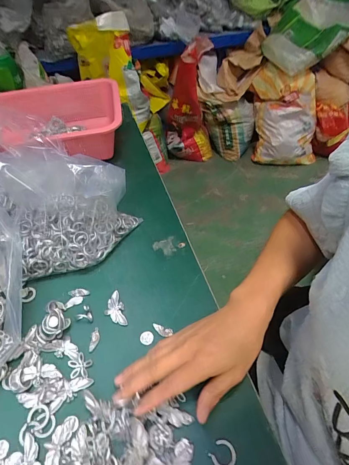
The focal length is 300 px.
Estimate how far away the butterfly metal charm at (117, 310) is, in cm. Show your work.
Edge pixels: (115, 290), (123, 326)
Physical size ≈ 4.7 cm
Apparent size = √((123 − 115)² + (326 − 290)²) = 37 px
Depth = focal length × physical size / apparent size = 300 × 4.7 / 37 = 38.1 cm
